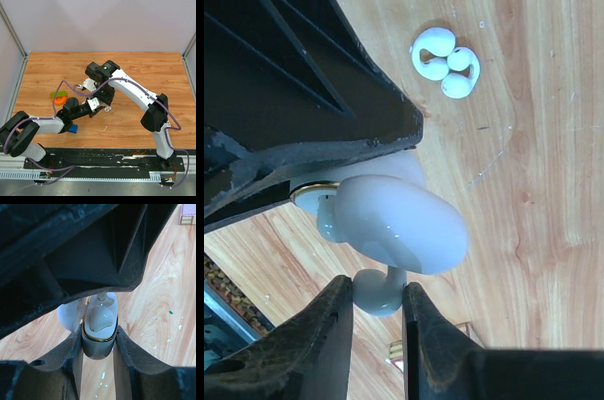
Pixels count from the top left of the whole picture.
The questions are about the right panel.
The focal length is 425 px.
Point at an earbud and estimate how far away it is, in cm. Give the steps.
Pixel: (380, 290)
Opposite edges: (380, 271), (380, 316)
Size in pixels = 316 - 271 = 45 px
Real size ≈ 1.5 cm
Distance from the camera = focal length · real size / size in pixels = 425 · 1.5 / 45 = 14.2 cm
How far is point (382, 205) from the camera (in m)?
0.106
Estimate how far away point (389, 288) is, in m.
0.133
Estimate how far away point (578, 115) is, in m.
0.269
